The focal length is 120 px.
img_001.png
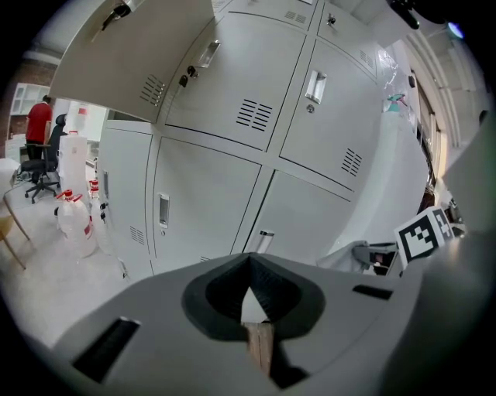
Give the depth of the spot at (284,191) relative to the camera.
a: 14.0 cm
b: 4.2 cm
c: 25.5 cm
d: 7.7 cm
c

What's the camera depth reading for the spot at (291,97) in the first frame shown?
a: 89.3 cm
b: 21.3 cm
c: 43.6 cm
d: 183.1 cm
b

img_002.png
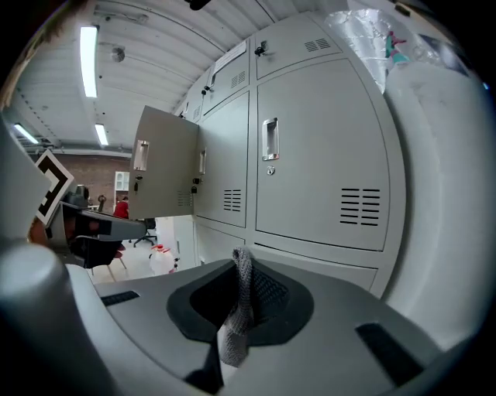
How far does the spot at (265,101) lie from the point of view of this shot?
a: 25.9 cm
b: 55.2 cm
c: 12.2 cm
a

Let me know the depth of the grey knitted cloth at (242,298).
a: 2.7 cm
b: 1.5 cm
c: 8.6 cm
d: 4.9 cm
c

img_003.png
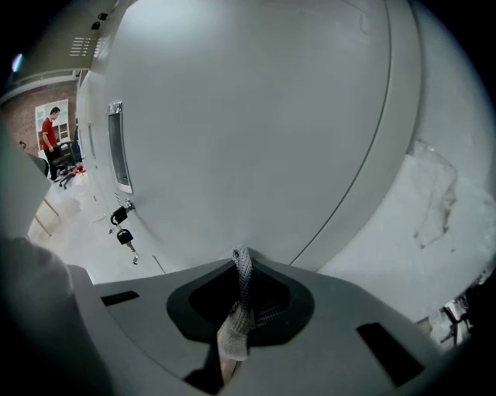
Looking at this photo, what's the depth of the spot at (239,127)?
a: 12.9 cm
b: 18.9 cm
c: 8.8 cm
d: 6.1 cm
d

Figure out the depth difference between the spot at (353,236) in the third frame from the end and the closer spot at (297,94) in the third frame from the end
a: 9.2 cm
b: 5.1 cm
a

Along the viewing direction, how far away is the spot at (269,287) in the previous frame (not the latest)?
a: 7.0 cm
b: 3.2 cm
a

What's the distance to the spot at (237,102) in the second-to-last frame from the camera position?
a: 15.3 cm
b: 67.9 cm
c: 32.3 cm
c

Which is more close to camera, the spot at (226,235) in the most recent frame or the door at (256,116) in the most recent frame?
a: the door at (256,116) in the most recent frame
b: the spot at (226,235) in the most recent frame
a

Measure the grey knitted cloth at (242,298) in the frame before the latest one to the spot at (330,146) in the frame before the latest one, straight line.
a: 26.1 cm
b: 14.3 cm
a

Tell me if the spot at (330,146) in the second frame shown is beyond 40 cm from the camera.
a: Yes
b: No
b

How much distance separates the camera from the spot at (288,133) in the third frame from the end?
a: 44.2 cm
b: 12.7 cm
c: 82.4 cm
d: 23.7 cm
d

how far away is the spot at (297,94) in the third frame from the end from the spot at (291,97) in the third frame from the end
2.0 cm

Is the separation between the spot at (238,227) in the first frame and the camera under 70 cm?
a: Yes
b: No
a

